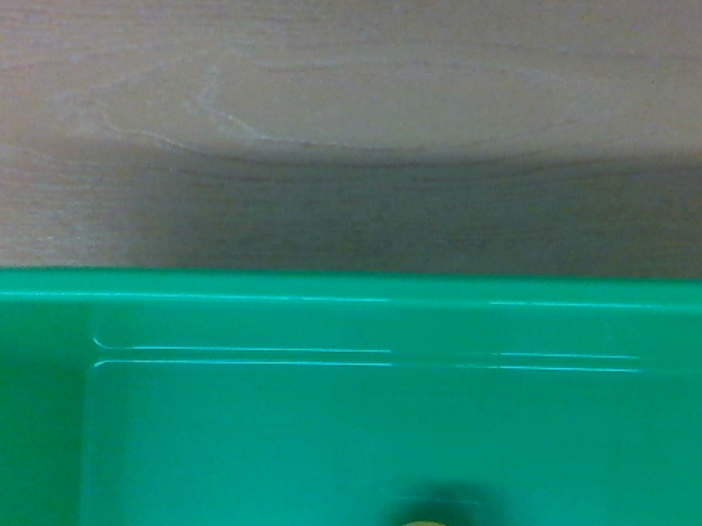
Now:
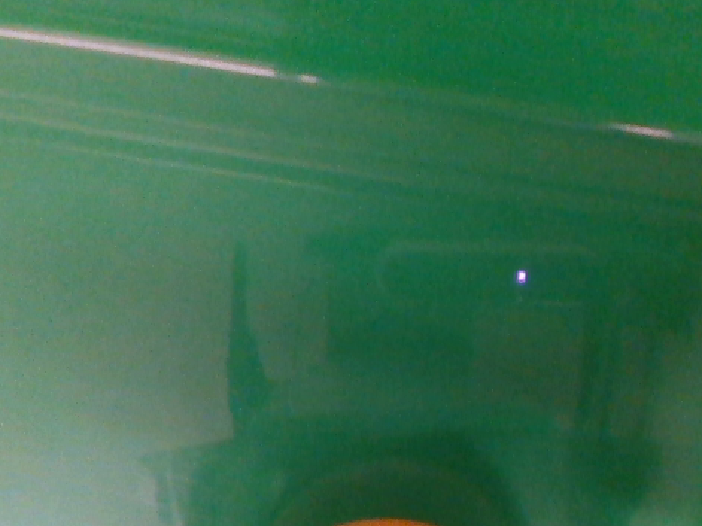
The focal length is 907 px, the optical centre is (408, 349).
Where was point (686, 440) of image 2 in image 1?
[530, 480]
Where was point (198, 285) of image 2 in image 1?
[339, 445]
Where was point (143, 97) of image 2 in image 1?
[312, 380]
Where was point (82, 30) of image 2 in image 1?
[288, 360]
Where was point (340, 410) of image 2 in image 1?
[397, 486]
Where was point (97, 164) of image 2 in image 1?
[298, 407]
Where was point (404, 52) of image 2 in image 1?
[404, 352]
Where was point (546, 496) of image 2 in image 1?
[480, 509]
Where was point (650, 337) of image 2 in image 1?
[510, 443]
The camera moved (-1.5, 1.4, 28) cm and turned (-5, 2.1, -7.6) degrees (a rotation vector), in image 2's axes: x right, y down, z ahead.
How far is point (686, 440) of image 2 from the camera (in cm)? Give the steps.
Match in image 1: (530, 480)
Lens distortion: small
Corrected for the turn = (530, 480) rotated by (5, -2.1, 7.6) degrees = (482, 412)
Parallax in x = 482 - 686 = -204 px
Pixels from centre = 482 - 408 = 74 px
Depth = (focal length * move right - pixels from centre * move ahead) / parallax = (907 * (-1.5) - 74 * 28) / (-204) = (-1360.5 - 2072) / (-204) = -3432.5 / (-204) = 16.8 cm
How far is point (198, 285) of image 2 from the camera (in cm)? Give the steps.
Match in image 1: (339, 445)
Lens distortion: small
Corrected for the turn = (339, 445) rotated by (5, -2.1, 7.6) degrees = (299, 354)
Parallax in x = 299 - 198 = 101 px
Pixels from centre = 299 - 408 = -109 px
Depth = (focal length * move right - pixels from centre * move ahead) / parallax = (907 * (-1.5) - (-109) * 28) / 101 = (-1360.5 - (-3052)) / 101 = 1691.5 / 101 = 16.7 cm
